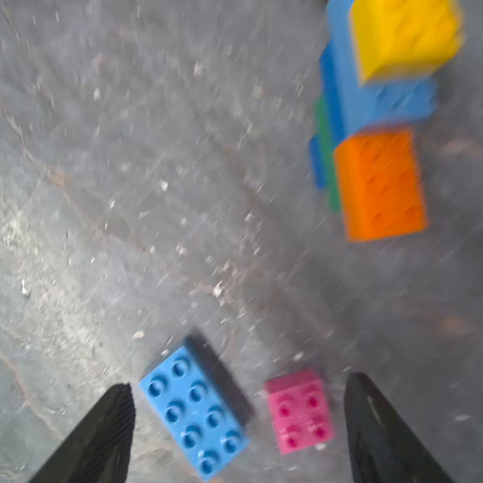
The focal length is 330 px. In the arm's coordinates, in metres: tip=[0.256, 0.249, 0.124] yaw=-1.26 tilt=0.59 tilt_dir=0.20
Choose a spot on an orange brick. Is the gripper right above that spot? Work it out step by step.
Orange brick: at (375, 160)
Where the gripper would land: (220, 332)
Gap right in the picture ≈ 0.072 m
Gap up in the picture ≈ 0.086 m
Picture right, in the arm's axes = (cos(yaw), sin(yaw)) = (cos(-1.26), sin(-1.26)) = (0.306, -0.952)
Picture up, in the arm's axes = (-sin(yaw), cos(yaw)) = (0.952, 0.306)
Move = gap right * picture right + gap up * picture up = 0.072 * (0.306, -0.952) + 0.086 * (0.952, 0.306) = (0.104, -0.042) m
Target = tip + move = (0.256, 0.249) + (0.104, -0.042) = (0.360, 0.207) m
Length of the move = sqrt(0.104^2 + (-0.042)^2) = 0.112 m
Lined up (within 0.02 m)? 0.112 >= 0.02, so no
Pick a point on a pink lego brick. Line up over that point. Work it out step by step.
Pink lego brick: at (303, 427)
Where the gripper would land: (220, 332)
Gap right in the picture ≈ 0.047 m
Gap up in the picture ≈ -0.046 m
Picture right, in the arm's axes = (cos(yaw), sin(yaw)) = (cos(-1.26), sin(-1.26)) = (0.306, -0.952)
Picture up, in the arm's axes = (-sin(yaw), cos(yaw)) = (0.952, 0.306)
Move = gap right * picture right + gap up * picture up = 0.047 * (0.306, -0.952) + (-0.046) * (0.952, 0.306) = (-0.029, -0.059) m
Target = tip + move = (0.256, 0.249) + (-0.029, -0.059) = (0.227, 0.190) m
Length of the move = sqrt((-0.029)^2 + (-0.059)^2) = 0.066 m
Already lined up (within 0.02 m)? 0.066 >= 0.02, so no
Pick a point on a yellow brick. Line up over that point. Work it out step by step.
Yellow brick: at (405, 8)
Where the gripper would land: (220, 332)
Gap right in the picture ≈ 0.065 m
Gap up in the picture ≈ 0.129 m
Picture right, in the arm's axes = (cos(yaw), sin(yaw)) = (cos(-1.26), sin(-1.26)) = (0.306, -0.952)
Picture up, in the arm's axes = (-sin(yaw), cos(yaw)) = (0.952, 0.306)
Move = gap right * picture right + gap up * picture up = 0.065 * (0.306, -0.952) + 0.129 * (0.952, 0.306) = (0.143, -0.022) m
Target = tip + move = (0.256, 0.249) + (0.143, -0.022) = (0.399, 0.227) m
Length of the move = sqrt(0.143^2 + (-0.022)^2) = 0.145 m
Already lined up (within 0.02 m)? 0.145 >= 0.02, so no
